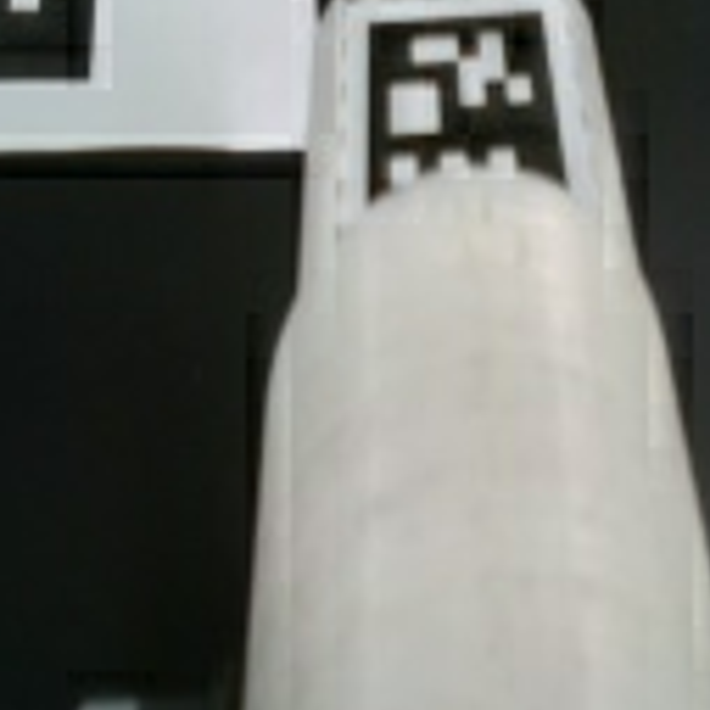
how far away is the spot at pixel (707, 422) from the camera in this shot 178 mm.
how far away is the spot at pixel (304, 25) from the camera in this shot 202 mm.
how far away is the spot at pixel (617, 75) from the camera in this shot 204 mm.
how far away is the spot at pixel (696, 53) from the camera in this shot 208 mm.
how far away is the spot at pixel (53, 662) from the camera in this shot 157 mm.
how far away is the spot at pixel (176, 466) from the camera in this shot 169 mm.
